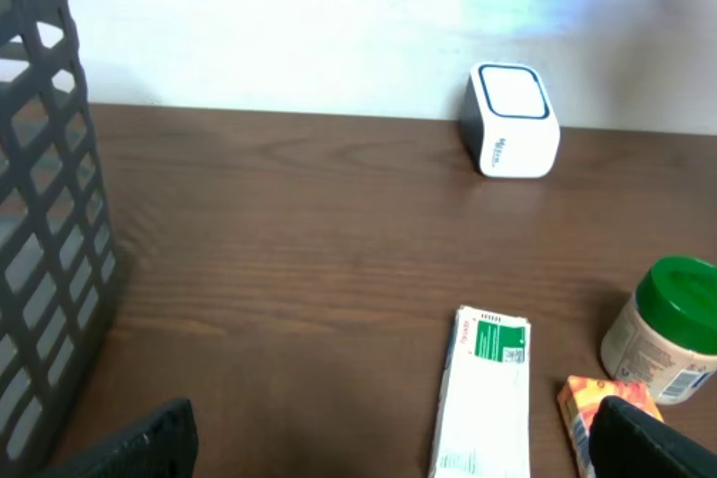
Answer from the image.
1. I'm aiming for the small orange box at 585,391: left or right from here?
Right
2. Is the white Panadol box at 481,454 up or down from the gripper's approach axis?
Down
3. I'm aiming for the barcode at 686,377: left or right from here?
Right
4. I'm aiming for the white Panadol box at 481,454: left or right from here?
Right
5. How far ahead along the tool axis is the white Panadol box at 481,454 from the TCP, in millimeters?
111 mm
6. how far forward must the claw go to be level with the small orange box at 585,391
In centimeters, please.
15.0 cm
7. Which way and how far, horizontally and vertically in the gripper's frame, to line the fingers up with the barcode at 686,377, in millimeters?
Right 184 mm and down 122 mm
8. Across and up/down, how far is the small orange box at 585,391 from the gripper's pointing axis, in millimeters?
Right 119 mm and down 128 mm
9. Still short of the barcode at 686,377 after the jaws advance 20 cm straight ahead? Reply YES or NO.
NO
